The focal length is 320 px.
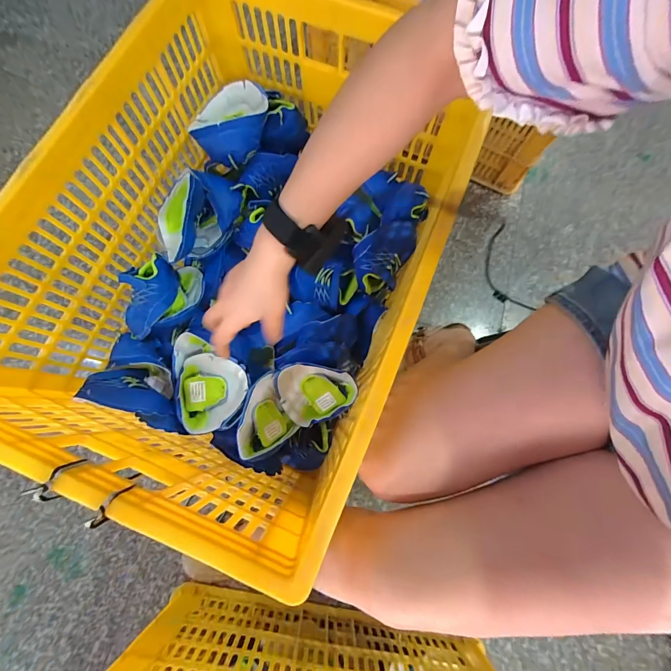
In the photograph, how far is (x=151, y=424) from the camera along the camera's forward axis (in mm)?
535

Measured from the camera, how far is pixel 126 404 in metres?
0.493

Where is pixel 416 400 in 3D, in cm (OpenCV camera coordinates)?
(9.3, 7.4, 37.2)

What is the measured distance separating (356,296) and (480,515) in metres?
0.403

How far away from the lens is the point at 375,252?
547 millimetres

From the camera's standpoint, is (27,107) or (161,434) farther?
(27,107)

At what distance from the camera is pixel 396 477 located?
1.079 feet

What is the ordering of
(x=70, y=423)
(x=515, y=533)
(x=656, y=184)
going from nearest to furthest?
1. (x=515, y=533)
2. (x=70, y=423)
3. (x=656, y=184)

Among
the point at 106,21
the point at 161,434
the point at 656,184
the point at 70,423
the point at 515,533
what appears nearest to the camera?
the point at 515,533

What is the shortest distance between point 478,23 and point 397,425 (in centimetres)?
32.3

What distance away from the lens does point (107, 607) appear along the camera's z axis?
0.605 meters

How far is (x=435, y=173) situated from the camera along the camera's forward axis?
61.7 cm

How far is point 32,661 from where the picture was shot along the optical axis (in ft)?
1.916

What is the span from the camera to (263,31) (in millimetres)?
518

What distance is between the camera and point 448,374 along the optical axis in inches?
15.27

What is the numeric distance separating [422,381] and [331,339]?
7.23 inches

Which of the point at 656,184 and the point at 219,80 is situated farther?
the point at 656,184

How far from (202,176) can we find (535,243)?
0.779 meters

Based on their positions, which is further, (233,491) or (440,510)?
(233,491)

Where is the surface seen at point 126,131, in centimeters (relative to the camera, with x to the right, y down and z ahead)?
(-29.3, -28.6, 45.3)

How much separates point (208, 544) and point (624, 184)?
122.8 centimetres

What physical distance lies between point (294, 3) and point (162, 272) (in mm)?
428

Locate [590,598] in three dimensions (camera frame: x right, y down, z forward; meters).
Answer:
(0.214, 0.221, 0.272)
